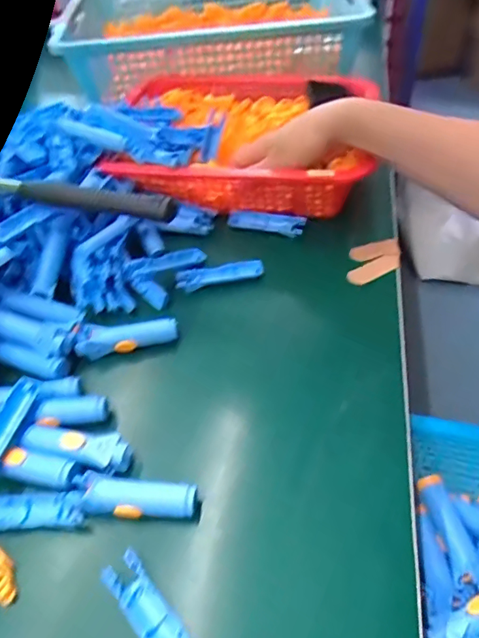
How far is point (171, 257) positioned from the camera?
1.433ft

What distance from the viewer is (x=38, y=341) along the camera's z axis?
1.183ft

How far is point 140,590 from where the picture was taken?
264 millimetres

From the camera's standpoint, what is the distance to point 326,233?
48.4cm

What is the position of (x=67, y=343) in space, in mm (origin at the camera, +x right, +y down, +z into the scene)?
(-133, 19, 369)

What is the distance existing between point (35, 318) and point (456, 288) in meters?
1.29

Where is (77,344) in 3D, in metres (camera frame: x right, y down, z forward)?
(-0.126, 0.020, 0.370)

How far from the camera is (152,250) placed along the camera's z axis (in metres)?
0.46

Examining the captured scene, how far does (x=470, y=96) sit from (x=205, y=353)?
2.50 metres

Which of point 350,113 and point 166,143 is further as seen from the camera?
point 166,143

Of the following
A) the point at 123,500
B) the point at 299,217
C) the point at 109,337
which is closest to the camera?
the point at 123,500

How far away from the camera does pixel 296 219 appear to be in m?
0.46

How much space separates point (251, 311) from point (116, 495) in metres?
0.21

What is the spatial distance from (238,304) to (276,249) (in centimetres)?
7.1

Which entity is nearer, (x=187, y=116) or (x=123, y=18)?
(x=187, y=116)

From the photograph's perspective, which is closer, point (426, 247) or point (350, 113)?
point (350, 113)

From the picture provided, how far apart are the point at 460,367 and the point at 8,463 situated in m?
1.14

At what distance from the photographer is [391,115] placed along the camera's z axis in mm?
382

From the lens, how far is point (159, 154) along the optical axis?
452 mm

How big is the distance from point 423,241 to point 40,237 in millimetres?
1148

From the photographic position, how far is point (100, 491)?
288 mm

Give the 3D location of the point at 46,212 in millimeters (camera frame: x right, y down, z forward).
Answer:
(-161, -89, 399)

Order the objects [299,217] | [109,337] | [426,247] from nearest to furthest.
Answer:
[109,337], [299,217], [426,247]
